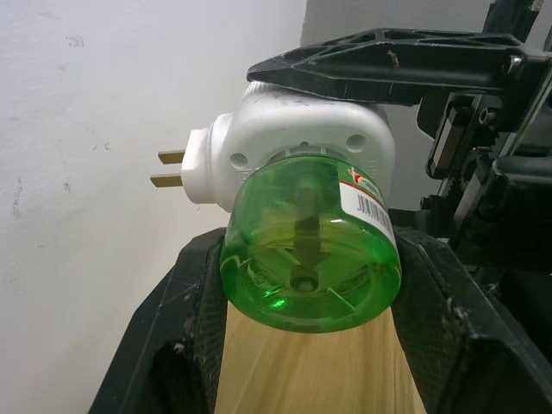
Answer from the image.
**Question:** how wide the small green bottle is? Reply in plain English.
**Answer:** It's about 0.04m across.

